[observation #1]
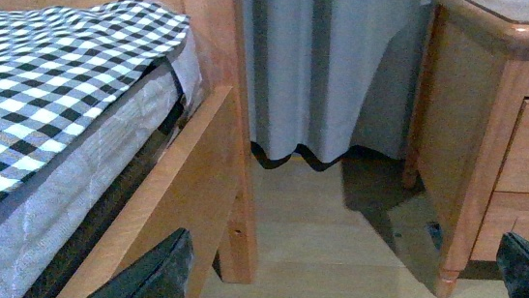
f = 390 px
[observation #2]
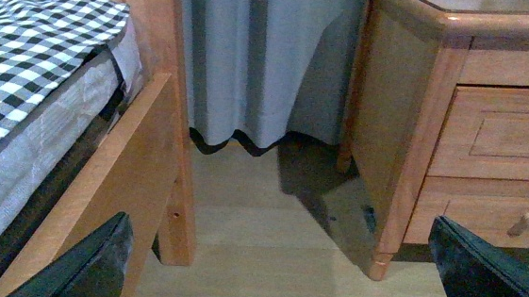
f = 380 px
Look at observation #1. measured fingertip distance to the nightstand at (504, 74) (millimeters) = 432
